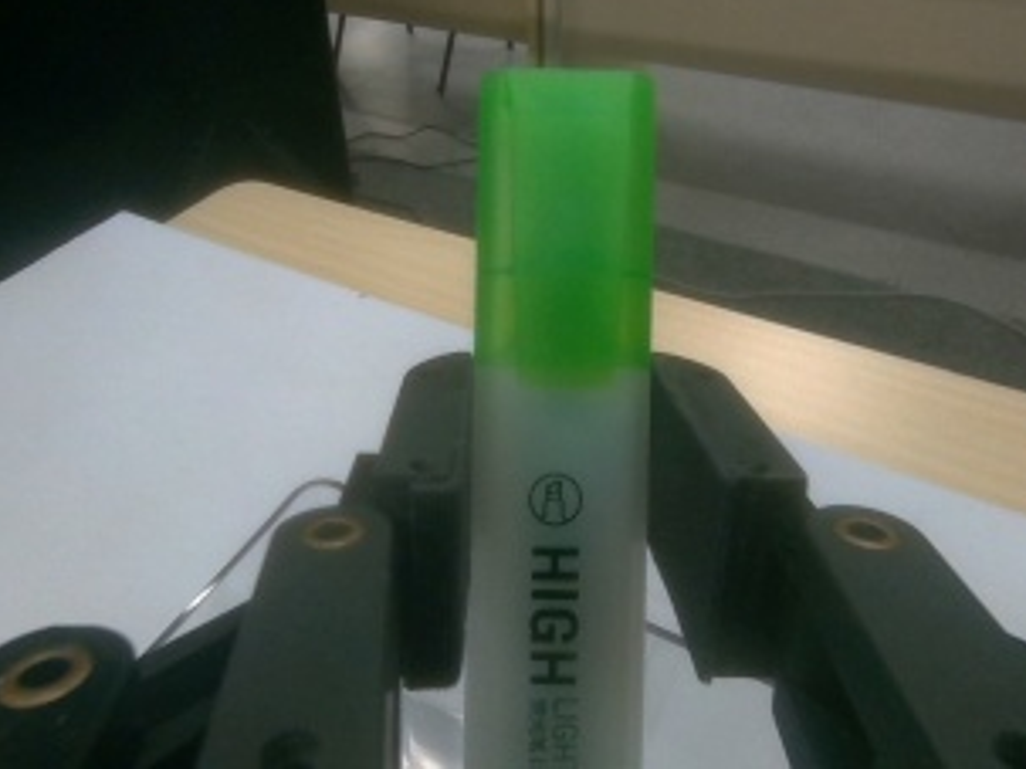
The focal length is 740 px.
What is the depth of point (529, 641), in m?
0.08
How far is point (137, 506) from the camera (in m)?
0.30
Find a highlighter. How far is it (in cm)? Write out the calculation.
Pixel: (567, 116)
Opposite edges: (474, 417), (643, 421)
Size in pixels = sqrt((643 - 474)**2 + (421 - 417)**2) = 169 px
True size ~ 1.9 cm
Distance from the camera = focal length * true size / size in pixels = 740 * 1.9 / 169 = 8.3 cm
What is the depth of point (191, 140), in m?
1.09
